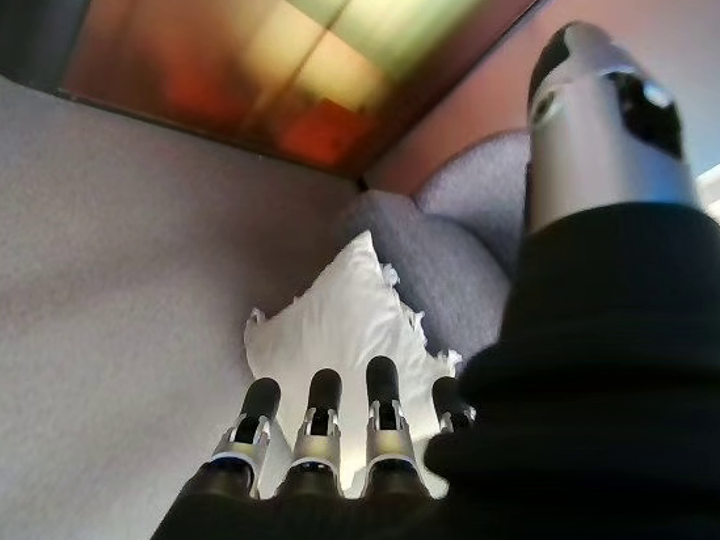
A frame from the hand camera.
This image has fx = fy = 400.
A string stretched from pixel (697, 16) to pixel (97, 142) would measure 158.0 cm.
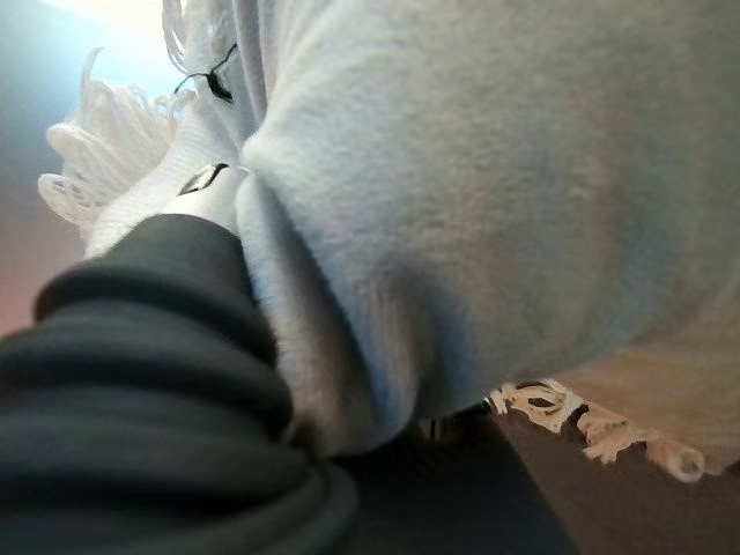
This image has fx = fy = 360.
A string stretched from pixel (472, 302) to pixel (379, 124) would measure 3.5 cm.
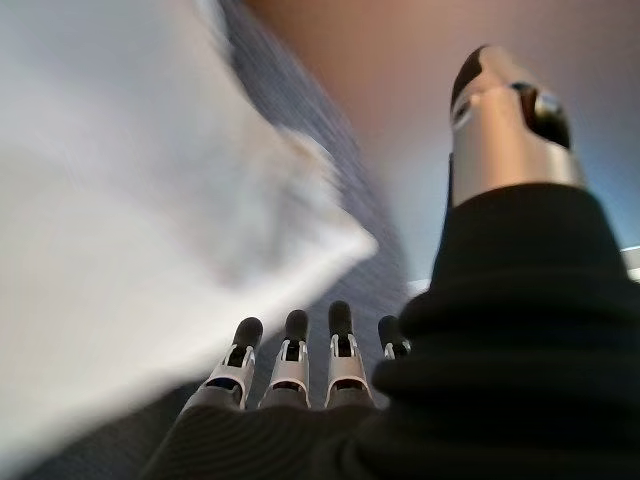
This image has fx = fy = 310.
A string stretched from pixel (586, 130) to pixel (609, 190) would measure 8.9 cm.
